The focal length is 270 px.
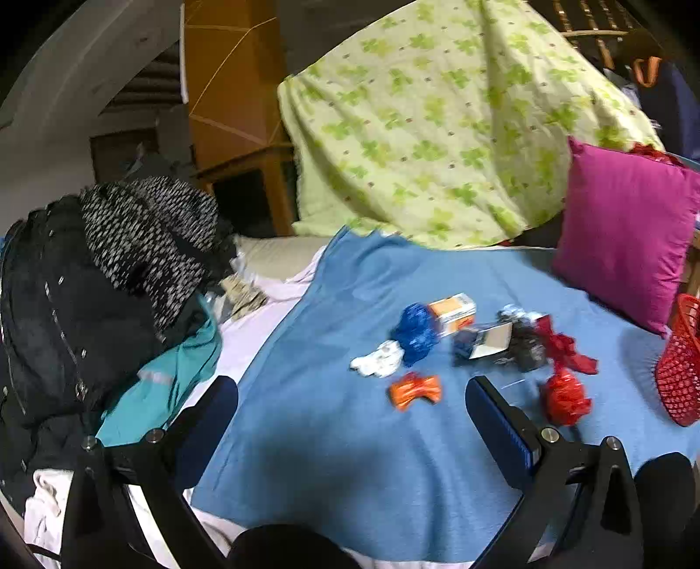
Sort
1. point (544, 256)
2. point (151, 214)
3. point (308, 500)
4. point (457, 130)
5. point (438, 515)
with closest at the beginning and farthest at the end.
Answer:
1. point (438, 515)
2. point (308, 500)
3. point (151, 214)
4. point (544, 256)
5. point (457, 130)

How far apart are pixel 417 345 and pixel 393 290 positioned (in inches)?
10.06

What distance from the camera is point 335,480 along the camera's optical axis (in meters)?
0.272

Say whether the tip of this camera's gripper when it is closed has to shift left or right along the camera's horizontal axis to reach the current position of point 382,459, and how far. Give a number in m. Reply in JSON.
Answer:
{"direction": "right", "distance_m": 0.040}

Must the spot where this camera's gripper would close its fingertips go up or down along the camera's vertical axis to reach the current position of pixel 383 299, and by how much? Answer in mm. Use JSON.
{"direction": "up", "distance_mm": 37}

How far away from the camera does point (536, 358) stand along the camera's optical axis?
0.309m

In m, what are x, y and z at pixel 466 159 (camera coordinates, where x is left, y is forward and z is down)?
(-0.466, 0.901, -0.566)

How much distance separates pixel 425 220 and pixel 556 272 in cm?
49.5

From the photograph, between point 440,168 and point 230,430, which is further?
point 440,168

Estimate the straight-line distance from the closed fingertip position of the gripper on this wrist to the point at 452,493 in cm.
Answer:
23.5

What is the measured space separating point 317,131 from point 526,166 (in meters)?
0.810

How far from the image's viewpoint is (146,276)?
45.9 cm

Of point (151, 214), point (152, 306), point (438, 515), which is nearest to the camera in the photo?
point (438, 515)

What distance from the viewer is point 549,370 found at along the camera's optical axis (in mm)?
326

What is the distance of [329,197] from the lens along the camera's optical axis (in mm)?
1083

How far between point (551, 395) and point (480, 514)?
17.2 centimetres

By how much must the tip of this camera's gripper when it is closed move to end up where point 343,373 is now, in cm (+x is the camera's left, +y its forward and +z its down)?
(1.0, 29.6, 8.3)

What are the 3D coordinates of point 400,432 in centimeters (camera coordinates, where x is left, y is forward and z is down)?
(-6.6, 31.6, 17.1)

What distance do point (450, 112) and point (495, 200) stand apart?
16.17 inches

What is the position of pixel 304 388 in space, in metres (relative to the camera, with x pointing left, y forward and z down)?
(0.072, 0.411, 0.140)

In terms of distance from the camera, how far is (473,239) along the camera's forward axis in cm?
88.2

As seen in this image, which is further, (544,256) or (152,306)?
(544,256)

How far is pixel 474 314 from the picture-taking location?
46.4 cm

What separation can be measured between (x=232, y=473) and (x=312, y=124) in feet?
3.757

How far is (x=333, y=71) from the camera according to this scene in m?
0.855

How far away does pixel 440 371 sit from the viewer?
1.307 ft
